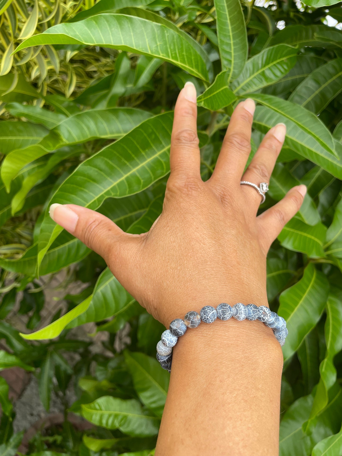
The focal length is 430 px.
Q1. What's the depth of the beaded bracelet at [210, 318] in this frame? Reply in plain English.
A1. The beaded bracelet at [210, 318] appears at a camera distance of 23.0 cm.

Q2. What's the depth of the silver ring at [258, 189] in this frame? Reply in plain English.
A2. The silver ring at [258, 189] appears at a camera distance of 31.5 cm.

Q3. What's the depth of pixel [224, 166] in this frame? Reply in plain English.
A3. Pixel [224, 166] appears at a camera distance of 30.1 cm.

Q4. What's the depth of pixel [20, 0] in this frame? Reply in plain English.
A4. Pixel [20, 0] appears at a camera distance of 32.5 cm.

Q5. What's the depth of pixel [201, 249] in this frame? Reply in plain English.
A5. Pixel [201, 249] appears at a camera distance of 25.8 cm.

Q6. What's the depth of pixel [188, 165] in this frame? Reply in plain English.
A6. Pixel [188, 165] appears at a camera distance of 28.2 cm.

